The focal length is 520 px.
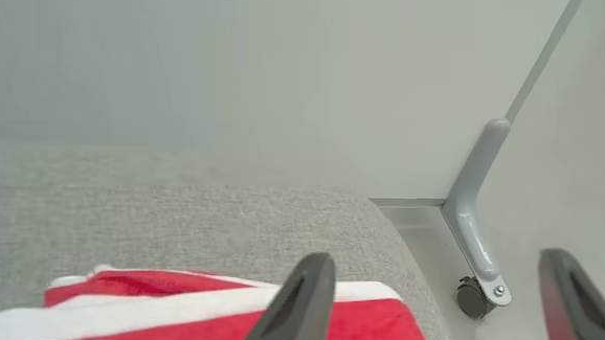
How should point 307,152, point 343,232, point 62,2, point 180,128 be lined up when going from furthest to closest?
point 307,152 > point 180,128 > point 62,2 > point 343,232

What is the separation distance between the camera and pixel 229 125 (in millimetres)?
637

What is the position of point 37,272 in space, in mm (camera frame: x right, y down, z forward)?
(-107, 43, 233)

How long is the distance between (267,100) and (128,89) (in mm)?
142

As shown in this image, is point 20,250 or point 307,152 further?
point 307,152

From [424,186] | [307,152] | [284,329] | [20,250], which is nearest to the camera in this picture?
[284,329]

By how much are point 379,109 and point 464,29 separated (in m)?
0.14

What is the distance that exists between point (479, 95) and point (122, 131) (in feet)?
1.44

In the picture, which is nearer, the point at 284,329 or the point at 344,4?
the point at 284,329

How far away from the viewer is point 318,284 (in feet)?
0.32

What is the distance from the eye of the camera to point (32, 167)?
11.18 inches

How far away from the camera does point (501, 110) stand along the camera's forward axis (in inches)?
27.94

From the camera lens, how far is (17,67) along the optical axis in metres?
0.55

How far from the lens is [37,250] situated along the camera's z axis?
0.24 meters

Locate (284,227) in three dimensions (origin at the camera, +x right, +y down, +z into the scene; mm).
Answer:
(-10, 32, 294)

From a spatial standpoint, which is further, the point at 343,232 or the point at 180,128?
the point at 180,128

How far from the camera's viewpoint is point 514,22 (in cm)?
61.9

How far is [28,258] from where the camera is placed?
0.780 feet

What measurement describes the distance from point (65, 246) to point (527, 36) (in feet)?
1.92

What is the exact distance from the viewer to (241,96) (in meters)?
0.62

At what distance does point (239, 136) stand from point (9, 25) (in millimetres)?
237

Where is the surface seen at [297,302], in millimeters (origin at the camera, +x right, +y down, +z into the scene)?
(-1, 24, 94)

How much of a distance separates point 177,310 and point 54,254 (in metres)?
0.09
